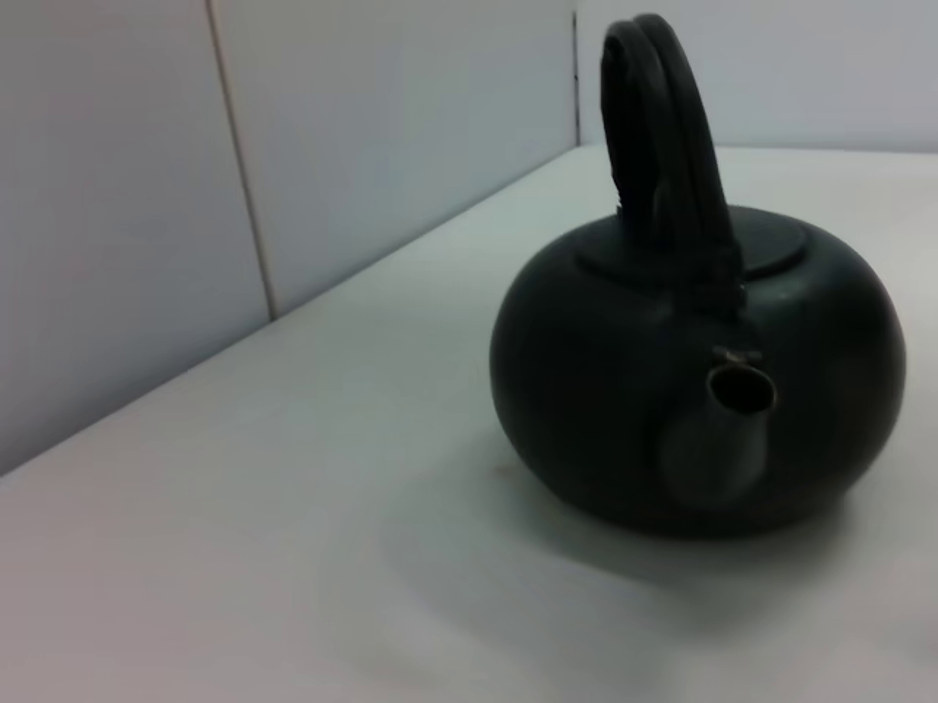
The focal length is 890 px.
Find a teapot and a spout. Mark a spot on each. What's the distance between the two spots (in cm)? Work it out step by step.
Teapot: at (698, 355), depth ≈ 24.6 cm
Spout: at (714, 443), depth ≈ 22.6 cm
Offset in the image plane ≈ 2.2 cm
Depth offset = 24.6 - 22.6 = 2.0 cm
Straight-line distance = √(offset in the image plane² + depth offset²) = √(2.2² + 2.0²) = 3.0 cm
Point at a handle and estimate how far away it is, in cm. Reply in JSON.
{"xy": [666, 175], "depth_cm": 24.4}
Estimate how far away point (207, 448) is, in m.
0.374
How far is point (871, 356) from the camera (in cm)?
26.3
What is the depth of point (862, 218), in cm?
55.0
